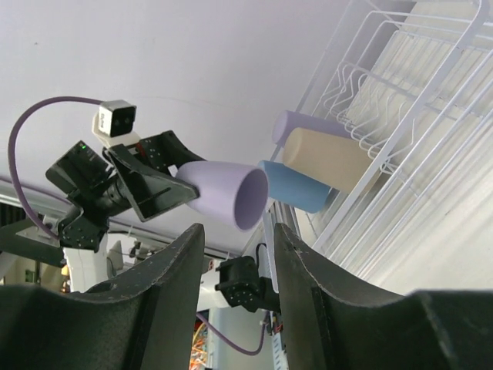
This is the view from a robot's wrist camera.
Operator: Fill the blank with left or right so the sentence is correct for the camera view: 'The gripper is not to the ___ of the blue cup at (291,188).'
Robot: right
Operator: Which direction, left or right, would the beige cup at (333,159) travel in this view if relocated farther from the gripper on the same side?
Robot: right
